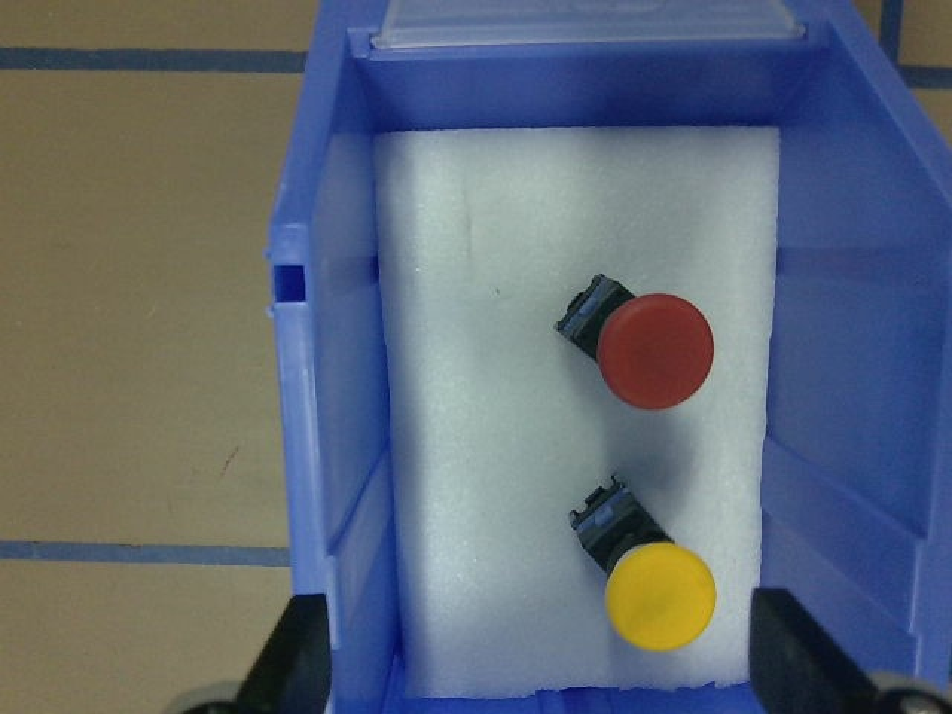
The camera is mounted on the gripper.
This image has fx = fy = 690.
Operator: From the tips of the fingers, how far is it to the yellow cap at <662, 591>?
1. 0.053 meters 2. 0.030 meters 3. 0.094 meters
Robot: 3
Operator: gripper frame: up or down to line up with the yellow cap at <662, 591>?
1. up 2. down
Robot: 2
